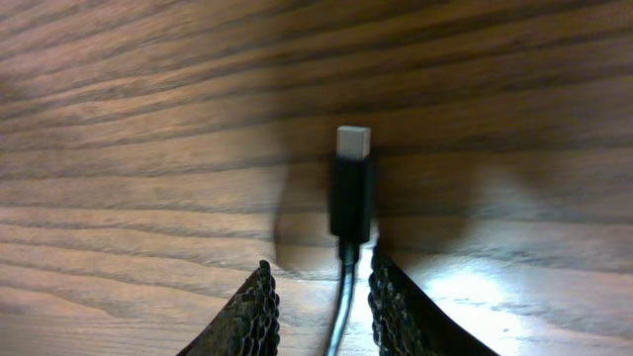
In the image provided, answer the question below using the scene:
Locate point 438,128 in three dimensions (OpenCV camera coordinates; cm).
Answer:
(2.9, -1.1, 7.5)

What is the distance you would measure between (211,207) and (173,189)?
0.56 inches

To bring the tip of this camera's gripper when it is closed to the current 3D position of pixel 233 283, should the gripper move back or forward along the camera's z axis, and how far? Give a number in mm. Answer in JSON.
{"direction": "forward", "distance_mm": 20}

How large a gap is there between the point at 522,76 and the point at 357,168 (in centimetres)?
4.0

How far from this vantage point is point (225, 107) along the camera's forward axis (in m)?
0.088

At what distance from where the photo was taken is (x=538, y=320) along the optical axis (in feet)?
0.286

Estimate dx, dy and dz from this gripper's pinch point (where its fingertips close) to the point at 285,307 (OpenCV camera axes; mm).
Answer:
(-10, 11, 17)

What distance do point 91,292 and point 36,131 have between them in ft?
0.245

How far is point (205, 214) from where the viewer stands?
0.105 metres

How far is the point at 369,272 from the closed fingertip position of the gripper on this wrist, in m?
0.018

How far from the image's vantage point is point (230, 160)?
9.5cm

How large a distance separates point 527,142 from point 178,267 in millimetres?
117

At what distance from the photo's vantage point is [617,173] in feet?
0.225

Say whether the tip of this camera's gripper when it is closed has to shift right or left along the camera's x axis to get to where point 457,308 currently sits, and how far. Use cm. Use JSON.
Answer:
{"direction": "right", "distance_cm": 4.2}

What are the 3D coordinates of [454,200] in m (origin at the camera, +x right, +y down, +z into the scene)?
(0.036, 0.006, 0.081)

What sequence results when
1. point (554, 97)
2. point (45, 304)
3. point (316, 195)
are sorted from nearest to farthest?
point (554, 97) → point (316, 195) → point (45, 304)

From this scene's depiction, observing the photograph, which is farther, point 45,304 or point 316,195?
point 45,304

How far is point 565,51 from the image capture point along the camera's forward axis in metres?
0.063

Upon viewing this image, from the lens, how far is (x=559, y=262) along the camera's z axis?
79 mm

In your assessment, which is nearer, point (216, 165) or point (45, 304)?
point (216, 165)

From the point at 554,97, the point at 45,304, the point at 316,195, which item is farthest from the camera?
the point at 45,304

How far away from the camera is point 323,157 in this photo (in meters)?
0.086

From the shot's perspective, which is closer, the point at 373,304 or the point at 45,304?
the point at 373,304

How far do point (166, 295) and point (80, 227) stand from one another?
44mm

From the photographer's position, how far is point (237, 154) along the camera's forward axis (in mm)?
93

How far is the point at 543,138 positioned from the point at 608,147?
0.040ft

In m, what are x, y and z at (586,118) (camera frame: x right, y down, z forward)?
(0.057, -0.012, 0.066)
